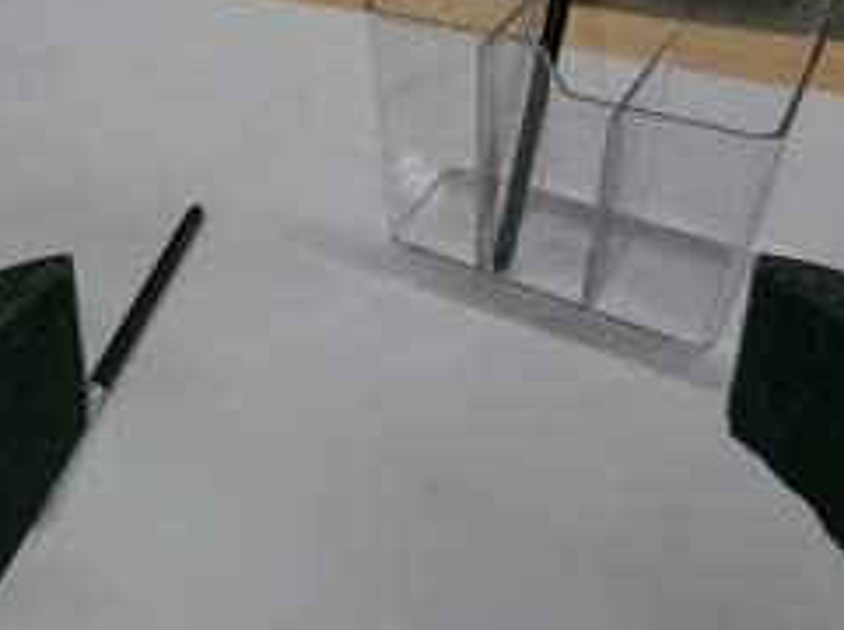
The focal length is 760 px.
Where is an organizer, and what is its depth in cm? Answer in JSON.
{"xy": [677, 75], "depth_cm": 25.5}
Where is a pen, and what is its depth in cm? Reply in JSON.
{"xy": [544, 78], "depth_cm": 22.2}
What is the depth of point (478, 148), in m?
0.252
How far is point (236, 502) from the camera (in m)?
0.229
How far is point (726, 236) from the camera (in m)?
0.219
